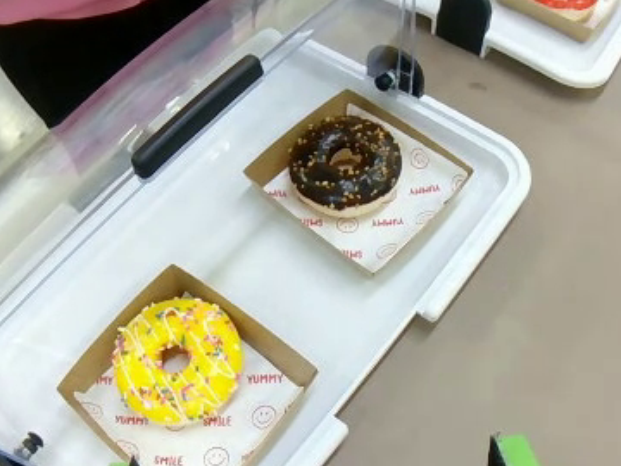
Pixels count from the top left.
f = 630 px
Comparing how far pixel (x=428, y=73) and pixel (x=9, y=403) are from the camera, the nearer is pixel (x=9, y=403).
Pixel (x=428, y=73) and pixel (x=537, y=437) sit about 36 centimeters from each other.
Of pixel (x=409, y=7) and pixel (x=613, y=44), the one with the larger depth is pixel (x=613, y=44).
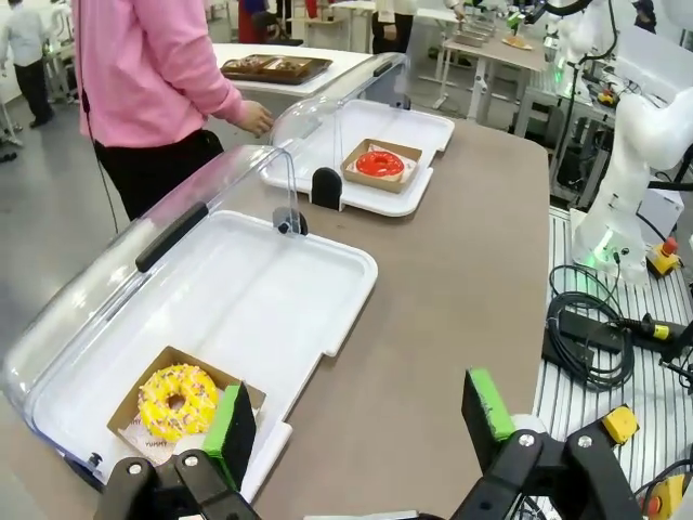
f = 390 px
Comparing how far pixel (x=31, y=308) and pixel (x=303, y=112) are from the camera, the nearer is pixel (x=303, y=112).
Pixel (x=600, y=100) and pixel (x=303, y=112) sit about 206 centimeters from each other.
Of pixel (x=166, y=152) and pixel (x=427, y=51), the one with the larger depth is pixel (x=427, y=51).
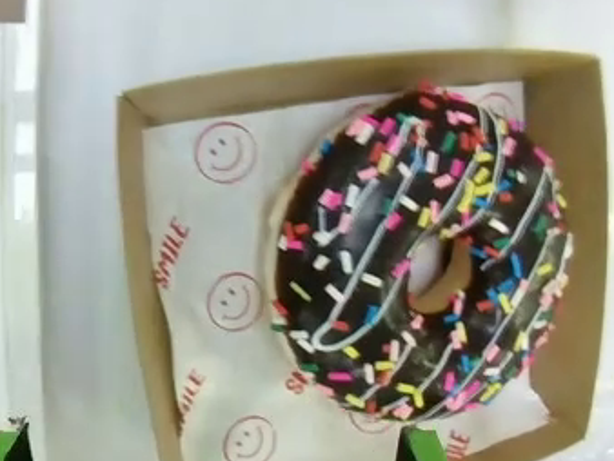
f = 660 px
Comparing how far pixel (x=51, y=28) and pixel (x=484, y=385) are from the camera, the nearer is pixel (x=51, y=28).
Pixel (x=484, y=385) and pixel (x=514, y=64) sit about 9 centimeters from each other.
